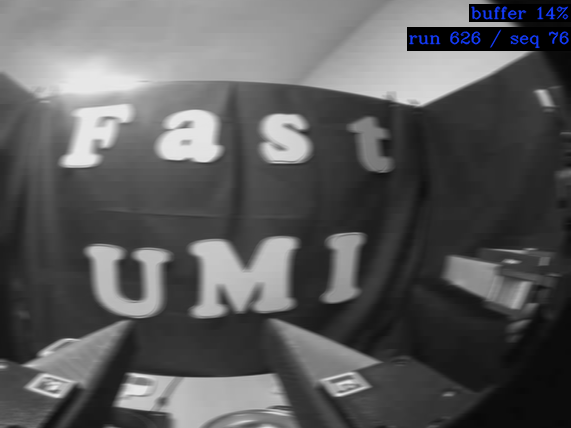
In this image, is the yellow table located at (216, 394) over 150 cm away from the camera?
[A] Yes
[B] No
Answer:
B
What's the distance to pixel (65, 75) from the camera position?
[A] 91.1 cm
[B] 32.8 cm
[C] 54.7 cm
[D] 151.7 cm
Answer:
D
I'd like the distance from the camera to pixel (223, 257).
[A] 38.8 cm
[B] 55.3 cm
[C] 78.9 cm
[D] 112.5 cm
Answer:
C
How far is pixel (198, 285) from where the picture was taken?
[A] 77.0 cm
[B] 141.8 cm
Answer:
A
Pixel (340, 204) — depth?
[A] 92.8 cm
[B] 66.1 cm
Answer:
A
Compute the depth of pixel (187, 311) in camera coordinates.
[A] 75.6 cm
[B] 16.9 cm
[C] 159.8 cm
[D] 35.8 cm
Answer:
A
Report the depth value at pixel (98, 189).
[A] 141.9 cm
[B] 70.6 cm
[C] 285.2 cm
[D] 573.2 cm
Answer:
B
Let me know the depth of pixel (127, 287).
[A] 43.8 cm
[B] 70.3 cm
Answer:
B
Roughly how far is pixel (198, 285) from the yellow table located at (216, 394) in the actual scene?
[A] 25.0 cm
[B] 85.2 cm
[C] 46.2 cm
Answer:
C
